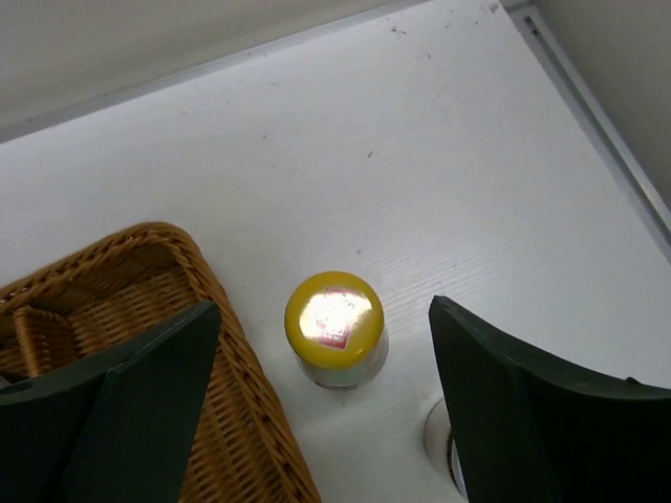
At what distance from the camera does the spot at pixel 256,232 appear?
approx. 34.6 cm
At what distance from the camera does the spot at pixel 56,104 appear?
approx. 39.9 cm
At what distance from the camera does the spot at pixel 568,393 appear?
approx. 6.3 cm
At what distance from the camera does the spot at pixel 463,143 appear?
approx. 36.7 cm
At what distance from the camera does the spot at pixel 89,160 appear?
approx. 37.0 cm
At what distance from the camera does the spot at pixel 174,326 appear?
approx. 11.5 cm
